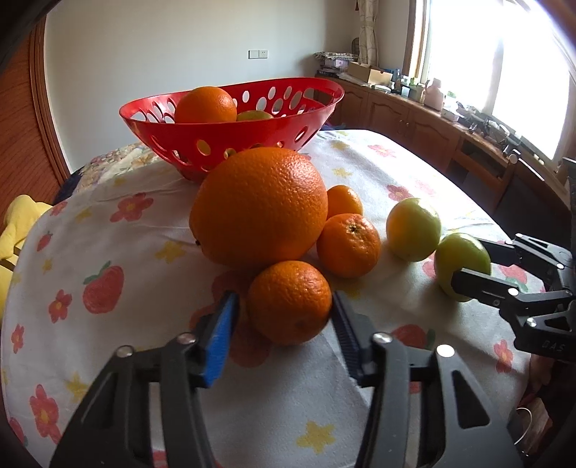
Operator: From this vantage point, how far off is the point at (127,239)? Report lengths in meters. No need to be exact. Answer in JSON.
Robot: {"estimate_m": 0.17}
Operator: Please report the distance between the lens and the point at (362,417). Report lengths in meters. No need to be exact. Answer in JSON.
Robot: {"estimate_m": 0.09}
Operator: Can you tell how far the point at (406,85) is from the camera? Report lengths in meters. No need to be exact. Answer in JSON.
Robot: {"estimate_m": 1.21}
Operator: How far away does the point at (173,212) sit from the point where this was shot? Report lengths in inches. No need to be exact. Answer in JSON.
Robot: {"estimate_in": 8}
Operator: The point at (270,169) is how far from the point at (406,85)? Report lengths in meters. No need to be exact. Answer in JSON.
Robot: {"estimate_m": 1.84}
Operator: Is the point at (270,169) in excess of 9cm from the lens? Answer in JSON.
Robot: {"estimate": true}
